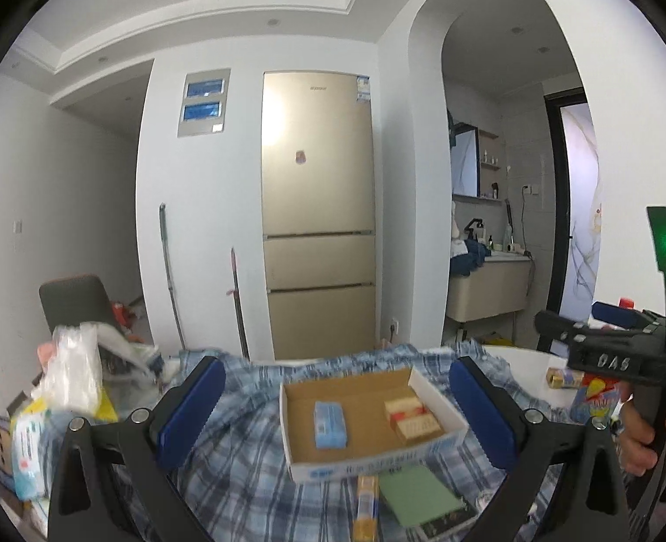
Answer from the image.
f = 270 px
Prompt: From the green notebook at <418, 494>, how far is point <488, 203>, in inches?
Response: About 88 in, straight-line.

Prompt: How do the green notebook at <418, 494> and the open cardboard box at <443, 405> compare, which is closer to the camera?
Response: The green notebook sits closer.

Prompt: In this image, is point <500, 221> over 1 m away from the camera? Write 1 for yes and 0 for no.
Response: 1

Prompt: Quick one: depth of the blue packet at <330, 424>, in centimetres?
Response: Estimated at 33 cm.

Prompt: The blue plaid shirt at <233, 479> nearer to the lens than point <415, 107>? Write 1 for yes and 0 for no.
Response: 1

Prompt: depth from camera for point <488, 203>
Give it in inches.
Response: Close to 75 in.

